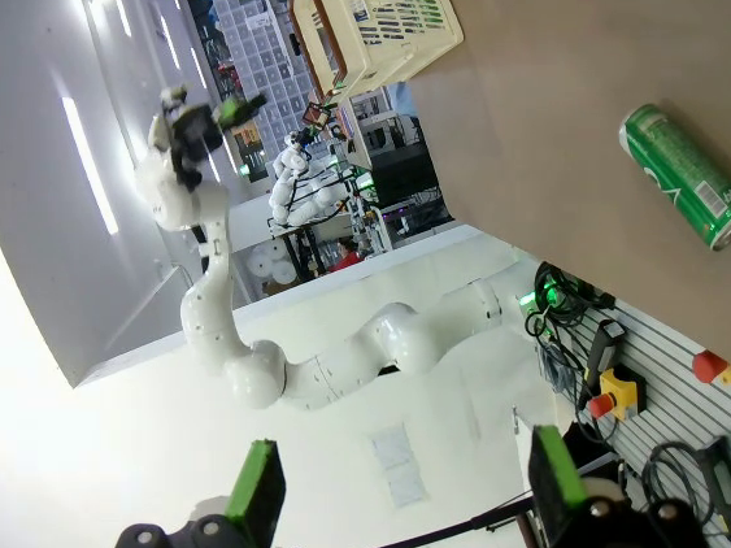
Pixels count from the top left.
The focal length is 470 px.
depth of the spot at (116, 270) ... 2.83 meters
Euclidean distance the spot at (48, 523) to the spot at (430, 242) ... 2.73 meters
the spot at (116, 270)–the spot at (492, 492) distance ... 2.76 meters
distance camera to the spot at (430, 242) ... 2.09 meters
the spot at (388, 3) z distance from camera ... 0.64 meters
est. distance the spot at (283, 421) to the spot at (495, 364) ... 1.06 meters
lens-to-spot at (495, 364) distance ... 2.21 meters
